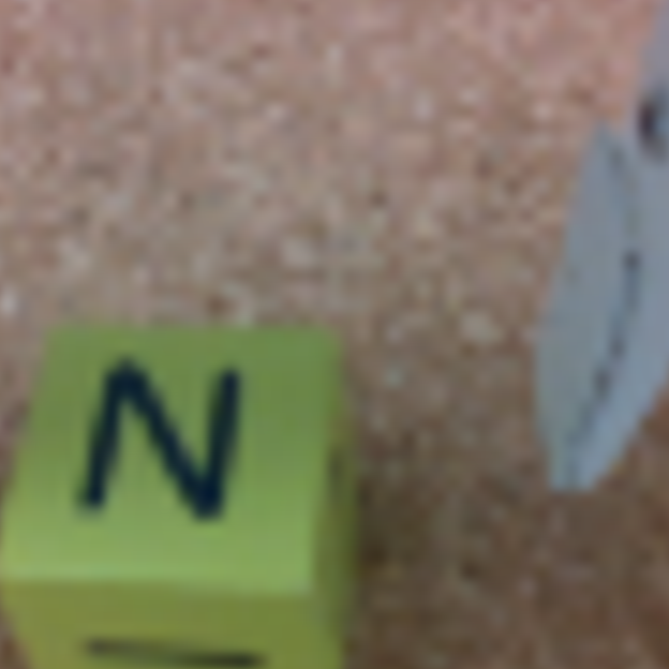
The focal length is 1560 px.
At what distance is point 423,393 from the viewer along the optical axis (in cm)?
21.4

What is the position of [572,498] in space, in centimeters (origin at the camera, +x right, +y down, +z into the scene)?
(3.0, 2.1, 20.2)

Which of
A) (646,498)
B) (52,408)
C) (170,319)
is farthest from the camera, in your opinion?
(170,319)

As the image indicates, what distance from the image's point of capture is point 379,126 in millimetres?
247

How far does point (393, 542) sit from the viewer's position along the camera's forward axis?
0.200 metres

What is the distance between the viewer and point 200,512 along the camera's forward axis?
165 mm

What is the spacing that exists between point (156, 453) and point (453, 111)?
99 millimetres

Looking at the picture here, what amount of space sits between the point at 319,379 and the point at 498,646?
0.138 feet

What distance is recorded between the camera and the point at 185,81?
0.844ft

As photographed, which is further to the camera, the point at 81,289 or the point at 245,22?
the point at 245,22

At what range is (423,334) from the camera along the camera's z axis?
221mm

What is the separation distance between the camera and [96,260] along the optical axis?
0.234 metres

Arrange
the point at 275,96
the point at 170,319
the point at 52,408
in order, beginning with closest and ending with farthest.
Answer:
the point at 52,408, the point at 170,319, the point at 275,96

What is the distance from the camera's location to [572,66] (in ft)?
0.826

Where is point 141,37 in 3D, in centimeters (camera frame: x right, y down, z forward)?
(-3.3, -5.0, 26.5)

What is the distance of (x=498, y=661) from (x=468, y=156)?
85 millimetres

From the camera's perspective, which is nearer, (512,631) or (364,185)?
(512,631)

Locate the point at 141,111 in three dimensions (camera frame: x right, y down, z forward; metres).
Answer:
(-0.031, -0.036, 0.253)

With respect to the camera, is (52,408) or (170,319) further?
(170,319)

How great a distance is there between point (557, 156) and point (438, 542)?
2.76 inches

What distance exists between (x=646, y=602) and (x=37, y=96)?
0.130 meters

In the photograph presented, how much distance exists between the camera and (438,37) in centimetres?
25.9

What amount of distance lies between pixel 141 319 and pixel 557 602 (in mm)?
74
